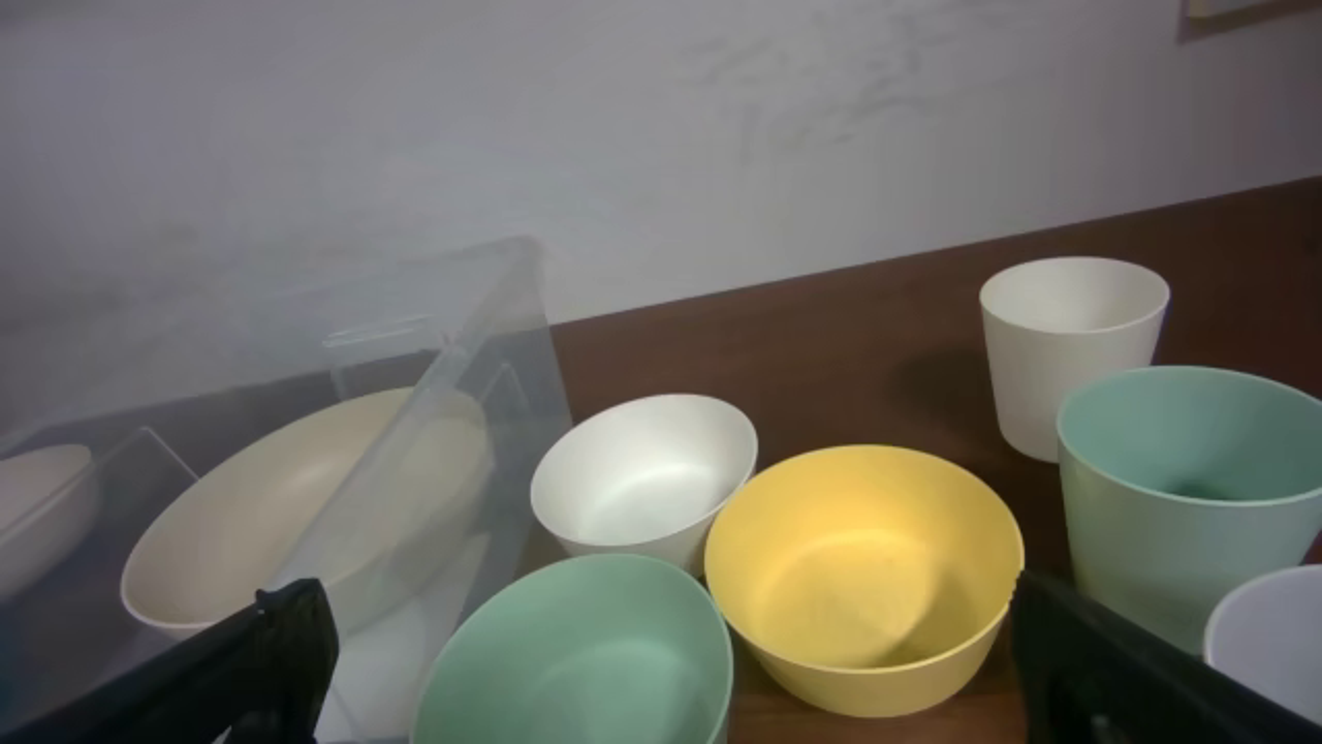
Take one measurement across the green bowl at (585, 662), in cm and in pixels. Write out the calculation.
Real size ~ 11.4 cm
Opposite edges: (445, 648), (730, 648)
Size in pixels = 730 - 445 = 285 px
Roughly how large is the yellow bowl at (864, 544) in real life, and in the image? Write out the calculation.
Real size ~ 11.7 cm
Opposite edges: (727, 507), (991, 639)
Size in pixels = sqrt((991 - 727)**2 + (639 - 507)**2) = 295 px
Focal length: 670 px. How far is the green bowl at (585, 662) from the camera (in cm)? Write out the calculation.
Depth = focal length * real size / size in pixels = 670 * 11.4 / 285 = 26.8 cm
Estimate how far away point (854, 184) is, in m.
0.564
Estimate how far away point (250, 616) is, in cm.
7.9
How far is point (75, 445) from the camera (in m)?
0.389
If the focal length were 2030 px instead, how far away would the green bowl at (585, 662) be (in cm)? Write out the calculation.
Depth = focal length * real size / size in pixels = 2030 * 11.4 / 285 = 81.2 cm
